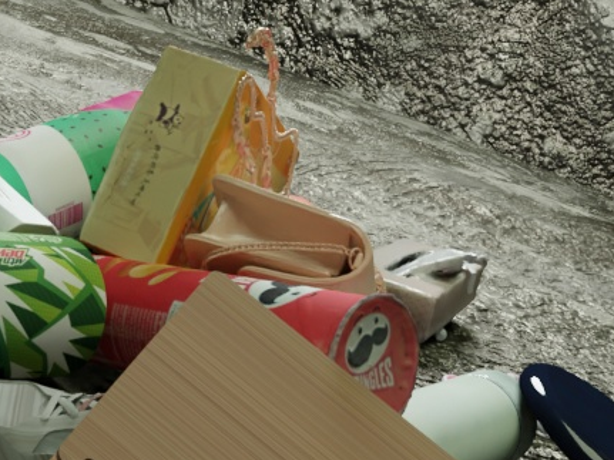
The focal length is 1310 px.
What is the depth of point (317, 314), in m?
0.702
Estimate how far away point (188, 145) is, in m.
0.883
